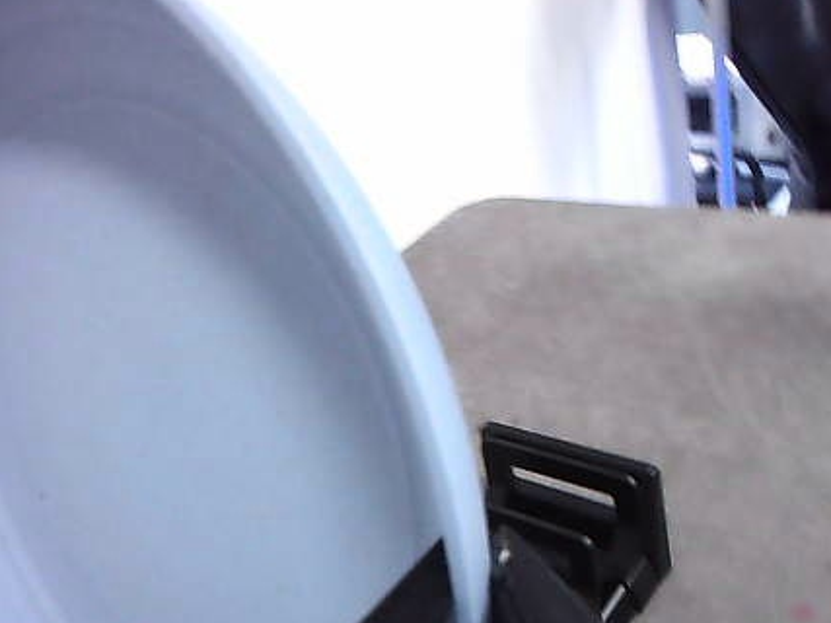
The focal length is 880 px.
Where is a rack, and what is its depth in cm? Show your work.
Location: (590, 507)
Opposite edges: (487, 425), (666, 575)
Apparent size = √((666 - 487)² + (575 - 425)²) = 234 px
Physical size ≈ 13.9 cm
Depth = focal length · physical size / apparent size = 880 · 13.9 / 234 = 52.3 cm
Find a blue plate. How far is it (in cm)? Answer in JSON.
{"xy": [133, 400], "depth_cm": 17.6}
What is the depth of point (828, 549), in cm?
51.6
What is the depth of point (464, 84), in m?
1.03
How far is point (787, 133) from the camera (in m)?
1.43
